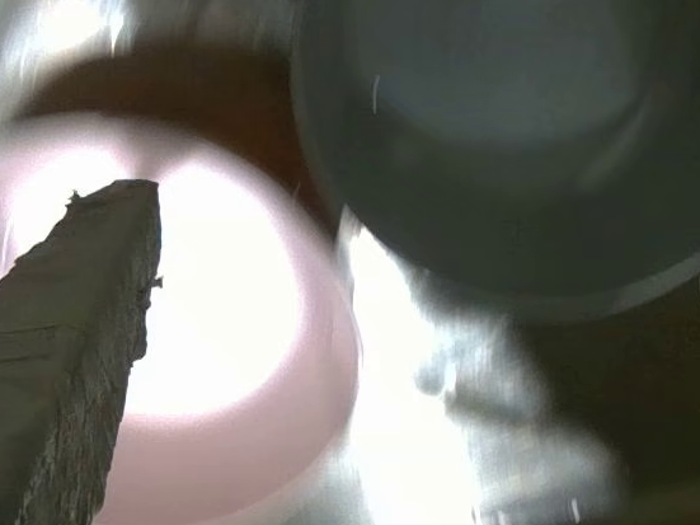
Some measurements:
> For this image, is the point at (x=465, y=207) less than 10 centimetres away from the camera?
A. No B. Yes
A
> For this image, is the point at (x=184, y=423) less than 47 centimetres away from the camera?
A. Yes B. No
A
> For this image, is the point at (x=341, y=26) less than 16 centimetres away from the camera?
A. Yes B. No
B
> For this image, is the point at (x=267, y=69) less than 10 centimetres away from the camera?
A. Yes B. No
B
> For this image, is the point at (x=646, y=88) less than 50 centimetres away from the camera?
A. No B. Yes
B
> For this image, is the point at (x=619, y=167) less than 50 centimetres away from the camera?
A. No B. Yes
B
